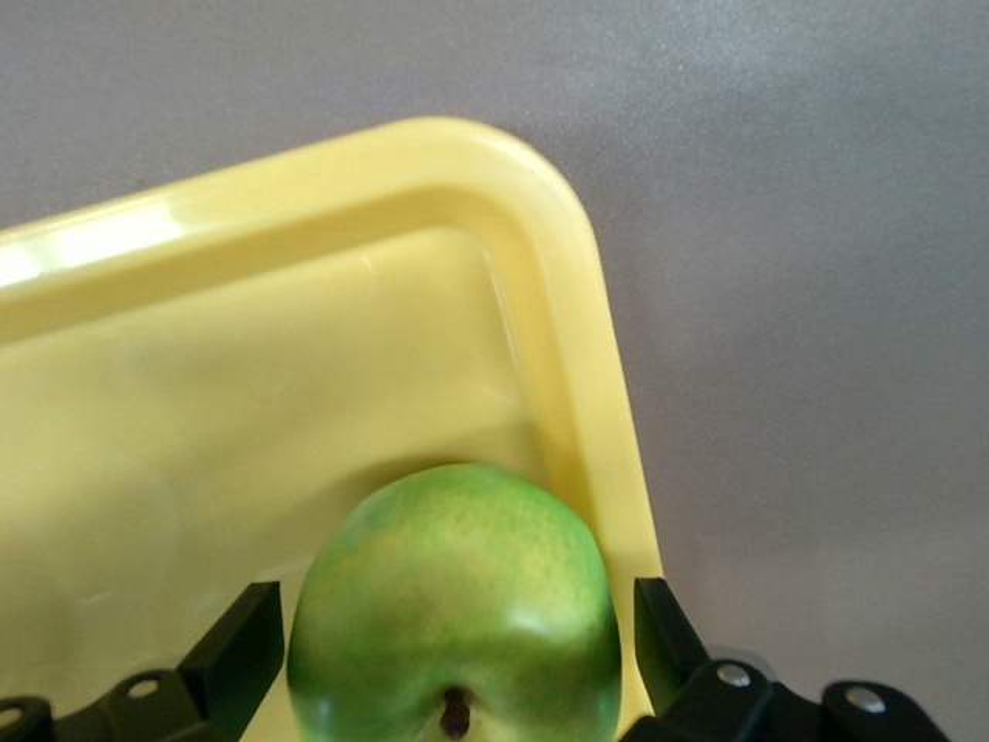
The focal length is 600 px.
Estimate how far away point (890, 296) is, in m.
0.177
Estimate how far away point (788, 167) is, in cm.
16.5
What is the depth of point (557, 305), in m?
0.140
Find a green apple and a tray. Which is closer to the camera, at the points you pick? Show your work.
Green apple: at (455, 614), depth ≈ 12.1 cm
Tray: at (249, 343), depth ≈ 16.4 cm
Compare the depths: 12.1 < 16.4
Closer: green apple
